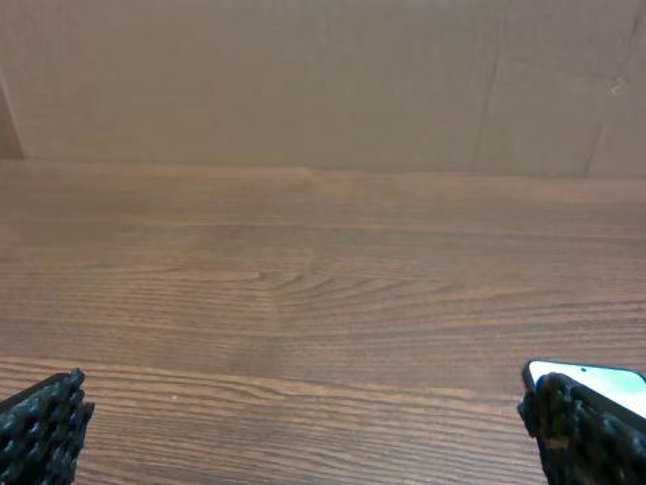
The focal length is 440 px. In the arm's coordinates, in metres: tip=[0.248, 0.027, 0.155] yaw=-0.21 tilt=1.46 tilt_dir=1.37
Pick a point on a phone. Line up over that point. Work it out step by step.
Phone: at (621, 384)
Going straight down, the gripper lands: below the image
Gap right in the image: about 0.215 m
Gap up in the image: about 0.130 m
Image right, in the arm's axes = (cos(yaw), sin(yaw)) = (cos(-0.21), sin(-0.21)) = (0.978, -0.208)
Image up, in the arm's axes = (-sin(yaw), cos(yaw)) = (0.208, 0.978)
Move = gap right * image right + gap up * image up = 0.215 * (0.978, -0.208) + 0.130 * (0.208, 0.978) = (0.237, 0.082) m
Target = tip + move = (0.248, 0.027) + (0.237, 0.082) = (0.485, 0.109) m
Length of the move = sqrt(0.237^2 + 0.082^2) = 0.251 m
Lined up to begin with (within 0.02 m)? 0.251 >= 0.02, so no
